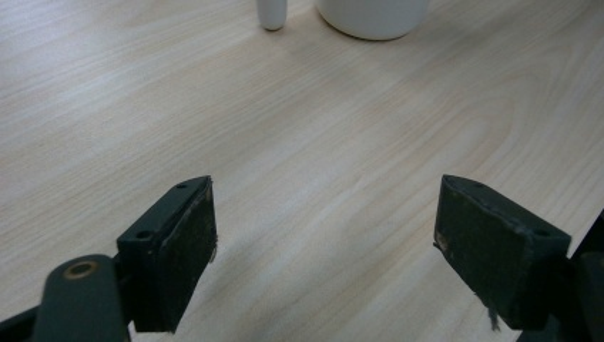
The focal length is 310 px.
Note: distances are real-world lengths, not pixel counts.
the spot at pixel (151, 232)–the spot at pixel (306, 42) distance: 15.6 centimeters.
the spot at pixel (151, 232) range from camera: 6.4 centimeters.
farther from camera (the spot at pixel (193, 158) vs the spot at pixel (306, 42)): The spot at pixel (306, 42).
